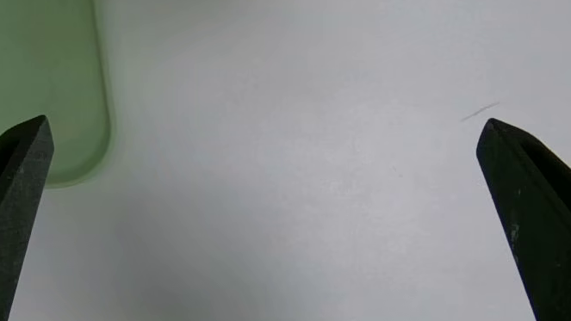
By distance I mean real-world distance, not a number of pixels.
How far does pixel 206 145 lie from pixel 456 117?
139 millimetres

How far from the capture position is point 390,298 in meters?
0.342

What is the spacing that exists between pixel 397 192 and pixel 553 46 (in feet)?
0.367

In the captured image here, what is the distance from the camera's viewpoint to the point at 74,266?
32.1cm

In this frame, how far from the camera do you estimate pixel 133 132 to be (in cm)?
30.6

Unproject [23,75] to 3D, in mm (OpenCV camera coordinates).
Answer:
(-143, -47, 290)

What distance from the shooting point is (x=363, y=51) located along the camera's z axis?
0.307 m

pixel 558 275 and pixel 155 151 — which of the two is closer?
pixel 558 275

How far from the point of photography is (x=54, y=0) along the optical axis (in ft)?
0.929

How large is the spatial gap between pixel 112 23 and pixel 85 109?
49mm

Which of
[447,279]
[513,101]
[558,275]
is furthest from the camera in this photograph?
[447,279]

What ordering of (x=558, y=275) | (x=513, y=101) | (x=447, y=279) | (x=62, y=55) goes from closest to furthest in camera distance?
(x=558, y=275) < (x=62, y=55) < (x=513, y=101) < (x=447, y=279)

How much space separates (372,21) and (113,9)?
0.138 m

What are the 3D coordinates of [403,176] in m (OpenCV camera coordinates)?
(0.065, 0.009, 0.325)

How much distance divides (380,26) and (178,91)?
0.371ft

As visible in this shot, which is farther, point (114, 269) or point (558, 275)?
point (114, 269)

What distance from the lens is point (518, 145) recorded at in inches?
4.53

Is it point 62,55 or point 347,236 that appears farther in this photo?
point 347,236

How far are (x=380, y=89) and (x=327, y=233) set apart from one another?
87 millimetres

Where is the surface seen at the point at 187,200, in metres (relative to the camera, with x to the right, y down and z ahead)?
(-0.057, 0.023, 0.317)

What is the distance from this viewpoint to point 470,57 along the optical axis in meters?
0.313

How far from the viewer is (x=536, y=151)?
113 millimetres

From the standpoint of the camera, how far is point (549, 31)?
31.4cm
